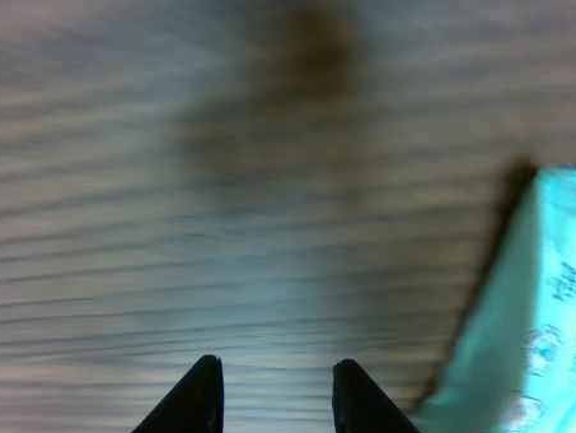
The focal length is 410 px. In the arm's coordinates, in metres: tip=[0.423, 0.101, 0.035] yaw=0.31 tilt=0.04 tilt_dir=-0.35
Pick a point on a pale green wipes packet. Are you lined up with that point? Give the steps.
Pale green wipes packet: pixel (570, 373)
Where the gripper would land: (279, 285)
Offset right in the picture ≈ 0.076 m
Offset up in the picture ≈ -0.008 m
Picture right, in the arm's axes = (cos(yaw), sin(yaw)) = (cos(0.31), sin(0.31)) = (0.952, 0.305)
Picture up, in the arm's axes = (-sin(yaw), cos(yaw)) = (-0.305, 0.952)
Move = offset right × picture right + offset up × picture up = 0.076 × (0.952, 0.305) + (-0.008) × (-0.305, 0.952) = (0.075, 0.016) m
New position = tip + move = (0.423, 0.101) + (0.075, 0.016) = (0.498, 0.117) m
Distance to move = √(0.075² + 0.016²) = 0.077 m
Lined up (within 0.02 m)? 0.077 ≥ 0.02, so no
